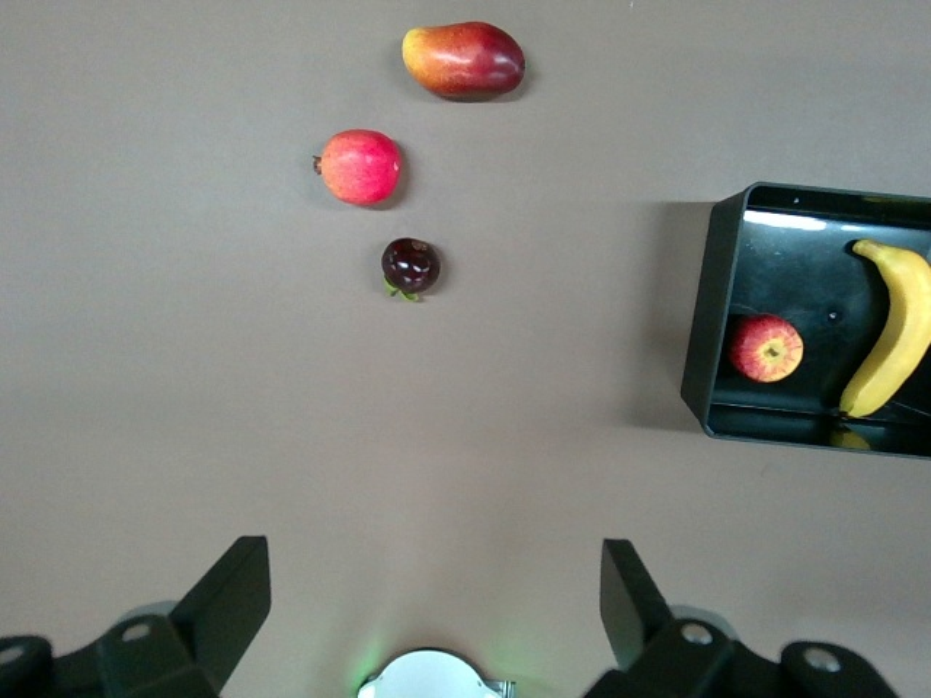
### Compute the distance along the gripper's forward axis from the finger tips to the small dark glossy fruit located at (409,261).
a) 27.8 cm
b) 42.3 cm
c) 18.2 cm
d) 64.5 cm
b

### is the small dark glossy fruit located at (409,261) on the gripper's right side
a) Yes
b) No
b

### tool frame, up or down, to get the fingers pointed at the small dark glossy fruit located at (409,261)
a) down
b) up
b

